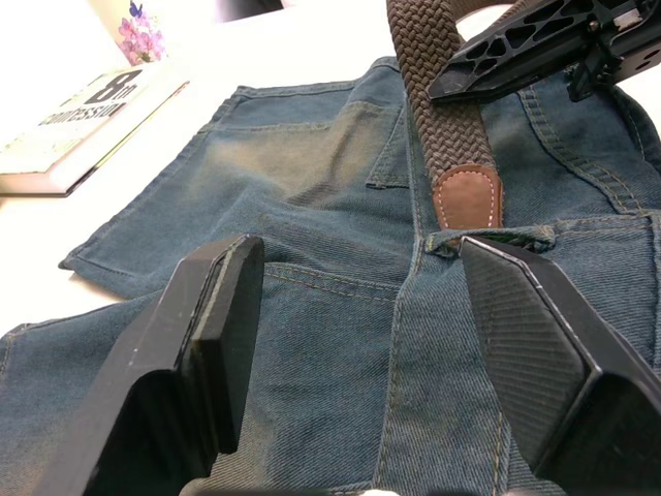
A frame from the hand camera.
Comparing how far the point at (650,343) and the point at (551,436) are from the camera, the nearer is the point at (551,436).
The range from the camera to the point at (432,375) is 138 millimetres.
Of the point at (413,287) and the point at (540,266), the shallower in depth is the point at (540,266).
The point at (19,193) has a depth from the camera of 455 millimetres.
The point at (238,94) appears at a camera distance of 452 millimetres.
